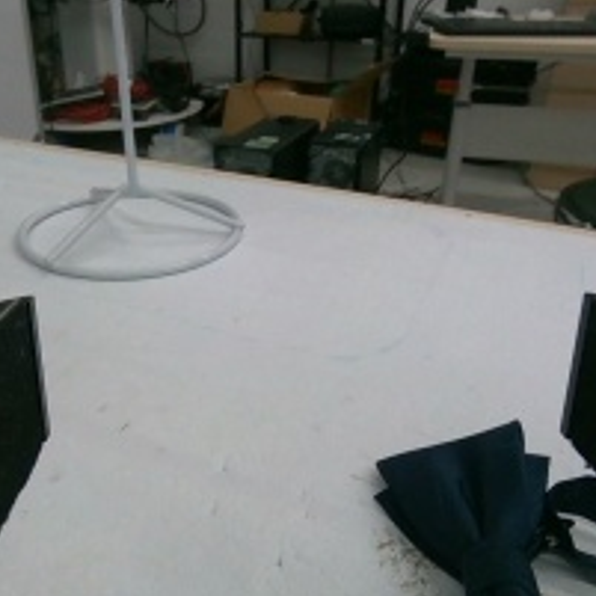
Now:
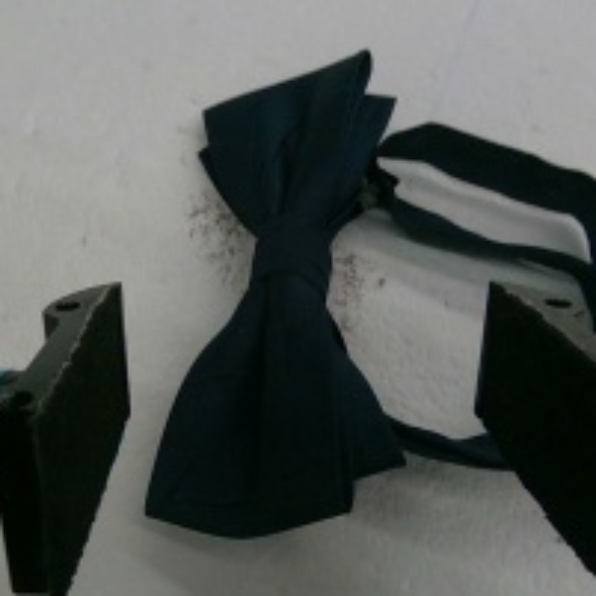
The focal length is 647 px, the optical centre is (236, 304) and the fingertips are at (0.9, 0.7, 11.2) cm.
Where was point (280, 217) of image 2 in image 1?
[485, 540]
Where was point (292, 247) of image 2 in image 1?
[506, 562]
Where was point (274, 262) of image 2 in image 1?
[494, 575]
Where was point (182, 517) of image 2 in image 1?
out of view
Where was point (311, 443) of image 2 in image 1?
out of view
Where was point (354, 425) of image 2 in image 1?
out of view
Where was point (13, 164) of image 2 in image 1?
[207, 493]
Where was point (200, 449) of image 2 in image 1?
out of view
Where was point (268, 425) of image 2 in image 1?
out of view
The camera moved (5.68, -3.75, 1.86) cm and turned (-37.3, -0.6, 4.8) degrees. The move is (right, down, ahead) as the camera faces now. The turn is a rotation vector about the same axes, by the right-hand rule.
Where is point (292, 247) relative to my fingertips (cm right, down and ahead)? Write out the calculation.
Match in image 1: (506, 562)
Lens distortion: small
Without the rotation = (506, 562) rotated by (37.3, 0.6, -4.8) degrees = (509, 101)
Parallax in x = 509 − 292 = 217 px
Pixels from centre = 509 − 236 = 273 px
Depth = (focal length × move right − pixels from centre × move ahead) / parallax = (647 × 5.68 − 273 × 1.86) / 217 = (3674.96 − 507.78) / 217 = 3167.18 / 217 = 14.6 cm
Right of the camera = (x − centre x) × depth / focal length = (292 − 236) × 14.6 / 647 = 1.3 cm
Down from the camera = (y − centre y) × depth / focal length = (247 − 304) × 14.6 / 647 = -1.3 cm
Offset = (right, down, depth) − fingertips = (1.3, -1.3, 14.6) − (0.9, 0.7, 11.2) = (0.4, -2.0, 3.4) cm
If I closed now, would that point be between the fingertips? no
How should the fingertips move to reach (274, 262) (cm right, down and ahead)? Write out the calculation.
Match in image 1: (494, 575)
Lens distortion: small
Without the rotation = (494, 575) rotated by (37.3, 0.6, -4.8) degrees = (495, 114)
Parallax in x = 495 − 274 = 221 px
Pixels from centre = 495 − 236 = 259 px
Depth = (focal length × move right − pixels from centre × move ahead) / parallax = (647 × 5.68 − 259 × 1.86) / 221 = (3674.96 − 481.74) / 221 = 3193.22 / 221 = 14.4 cm
Right of the camera = (x − centre x) × depth / focal length = (274 − 236) × 14.4 / 647 = 0.8 cm
Down from the camera = (y − centre y) × depth / focal length = (262 − 304) × 14.4 / 647 = -0.9 cm
Offset = (right, down, depth) − fingertips = (0.8, -0.9, 14.4) − (0.9, 0.7, 11.2) = (-0.1, -1.6, 3.2) cm
If I closed now, would that point be between the fingertips? no
